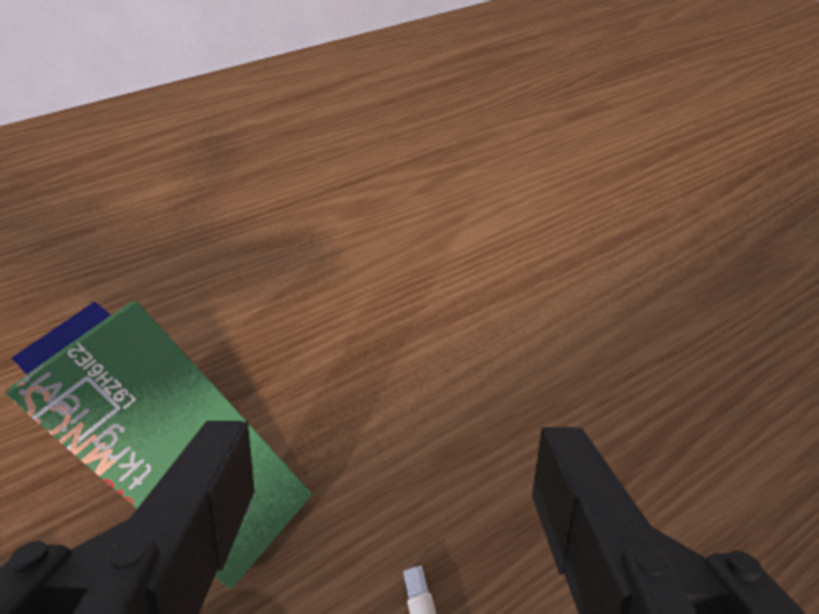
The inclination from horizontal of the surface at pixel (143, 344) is 53 degrees.
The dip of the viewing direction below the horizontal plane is 51 degrees.
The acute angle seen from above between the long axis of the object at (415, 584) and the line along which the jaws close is 75 degrees.
